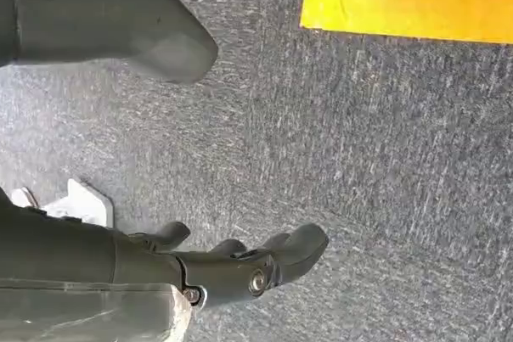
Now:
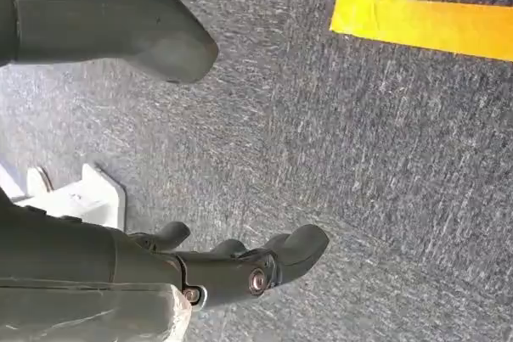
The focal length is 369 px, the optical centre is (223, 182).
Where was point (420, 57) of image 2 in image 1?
[387, 44]
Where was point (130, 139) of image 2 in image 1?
[114, 150]
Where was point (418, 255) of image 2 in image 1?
[402, 237]
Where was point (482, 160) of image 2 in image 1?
[454, 138]
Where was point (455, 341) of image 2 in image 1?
[445, 318]
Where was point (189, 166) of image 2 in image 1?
[174, 172]
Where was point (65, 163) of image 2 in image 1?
[50, 181]
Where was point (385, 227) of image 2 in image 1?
[368, 213]
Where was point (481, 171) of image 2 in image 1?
[454, 148]
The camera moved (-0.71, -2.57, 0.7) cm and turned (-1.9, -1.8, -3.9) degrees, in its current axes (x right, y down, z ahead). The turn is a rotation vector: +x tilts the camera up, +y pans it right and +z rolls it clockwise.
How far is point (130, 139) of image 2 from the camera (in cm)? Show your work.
Same point in image 1: (114, 150)
Lens distortion: small
Without the rotation = (114, 150) rotated by (1.9, 1.8, 3.9) degrees = (129, 131)
Disparity in y = 131 − 139 = -8 px, too small to triangulate
Depth by eye ≈ 112.5 cm
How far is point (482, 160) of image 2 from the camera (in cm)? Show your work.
Same point in image 1: (454, 138)
Lens distortion: small
Without the rotation = (454, 138) rotated by (1.9, 1.8, 3.9) degrees = (474, 141)
Disparity in y = 141 − 160 = -19 px
Pixels from centre = 141 − 182 = -41 px
Depth = (focal length × move down − pixels from centre × move ahead) ÷ disparity = (369 × (-2.57) − (-41) × 0.7) ÷ (-19) = (-948.33 − (-28.7)) ÷ (-19) = -919.63 ÷ (-19) = 48.4 cm
